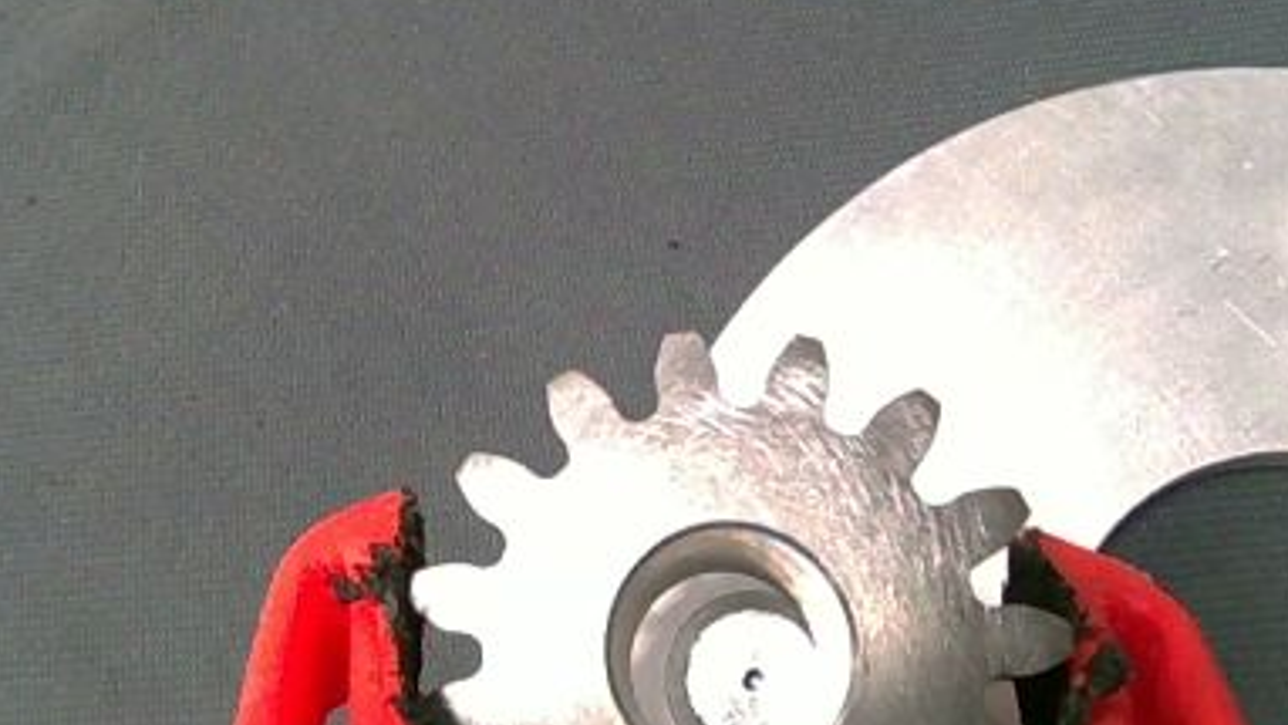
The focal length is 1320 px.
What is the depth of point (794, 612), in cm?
8.4
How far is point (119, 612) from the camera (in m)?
0.143
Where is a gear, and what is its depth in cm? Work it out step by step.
Pixel: (743, 645)
Endpoints: (453, 723), (1059, 622)
Size in pixels = √((1059 - 453)² + (723 - 622)²) = 614 px
True size ≈ 3.8 cm
Depth = focal length × true size / size in pixels = 1320 × 3.8 / 614 = 8.2 cm
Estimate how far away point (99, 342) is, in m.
0.154
